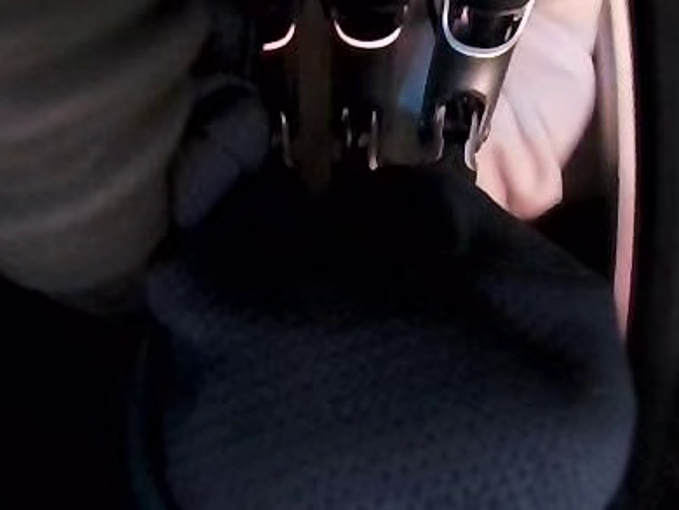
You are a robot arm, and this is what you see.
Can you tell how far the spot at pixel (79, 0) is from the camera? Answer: That's 5.0 cm.
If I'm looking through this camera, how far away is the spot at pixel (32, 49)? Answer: Estimated at 5.0 cm.
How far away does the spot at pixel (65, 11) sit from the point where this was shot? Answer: It's 5.0 cm away.
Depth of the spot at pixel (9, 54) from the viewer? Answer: I'd say 4.9 cm.
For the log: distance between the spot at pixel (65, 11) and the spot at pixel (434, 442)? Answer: Approximately 5.5 cm.
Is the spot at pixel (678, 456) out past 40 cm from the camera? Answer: No.
